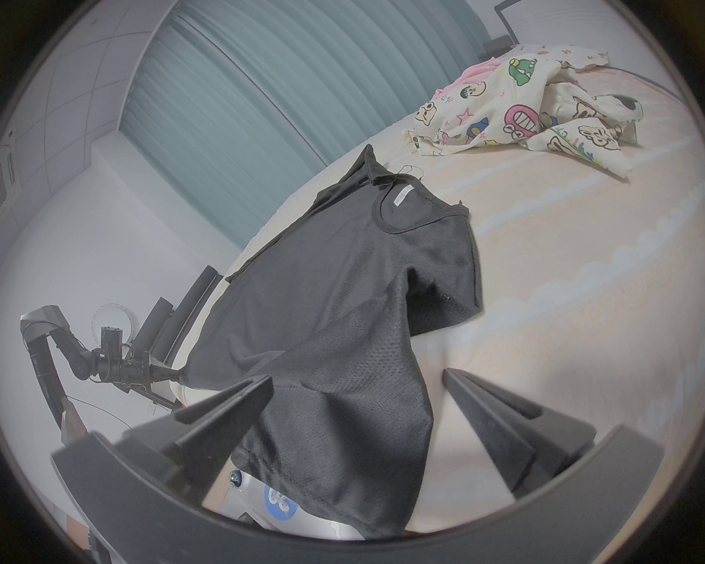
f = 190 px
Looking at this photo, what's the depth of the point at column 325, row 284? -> 20.0 cm
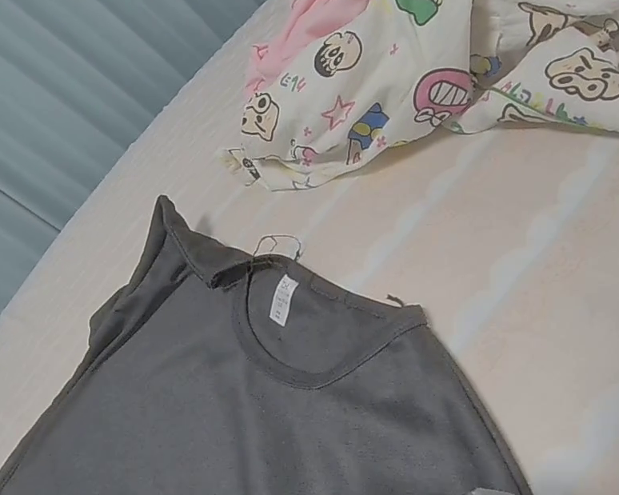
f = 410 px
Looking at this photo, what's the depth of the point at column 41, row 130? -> 133.6 cm
